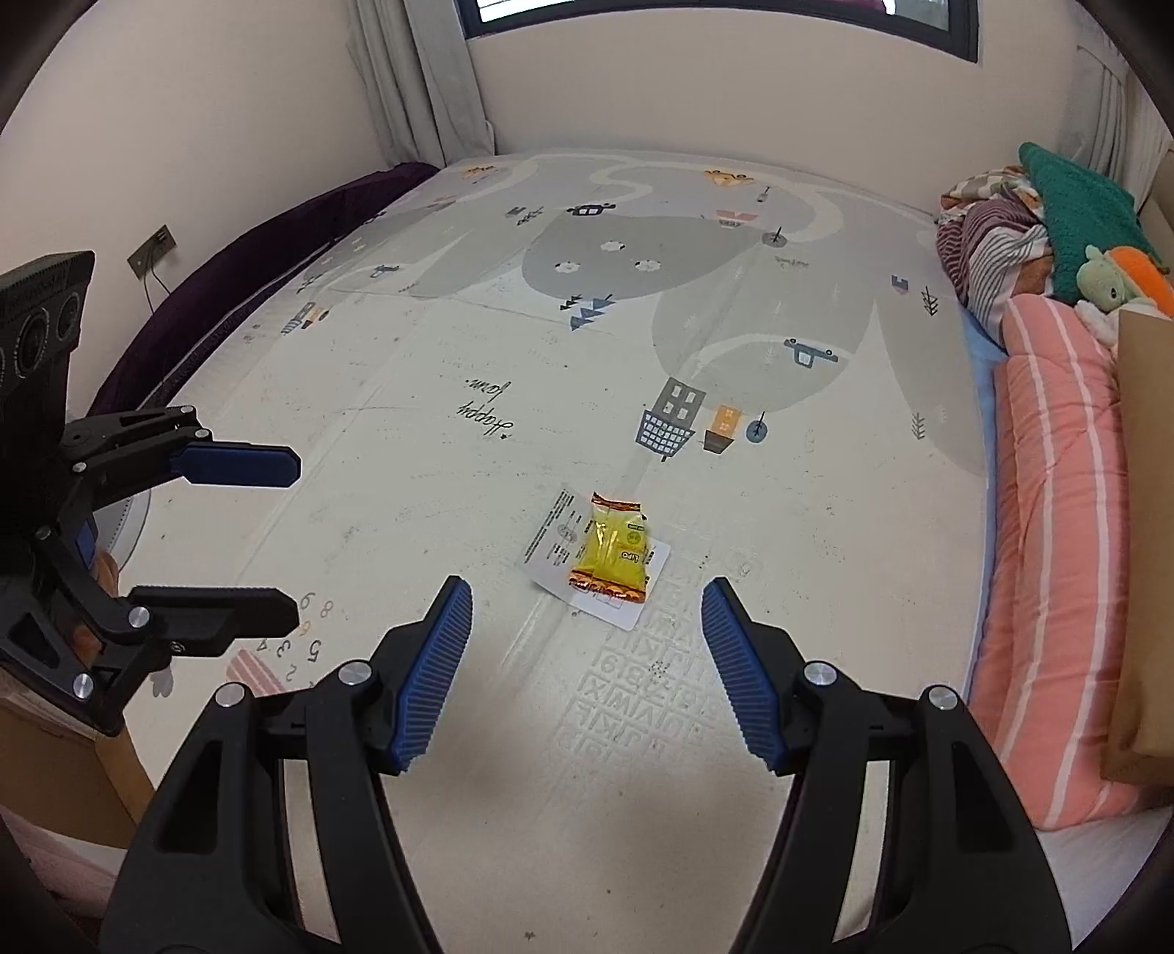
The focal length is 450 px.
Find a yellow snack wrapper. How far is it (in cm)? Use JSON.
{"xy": [609, 568], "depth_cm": 38.6}
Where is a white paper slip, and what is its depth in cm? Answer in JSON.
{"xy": [556, 548], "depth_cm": 39.8}
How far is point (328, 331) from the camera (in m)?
0.725
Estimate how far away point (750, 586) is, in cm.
37.3
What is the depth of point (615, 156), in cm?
105.6
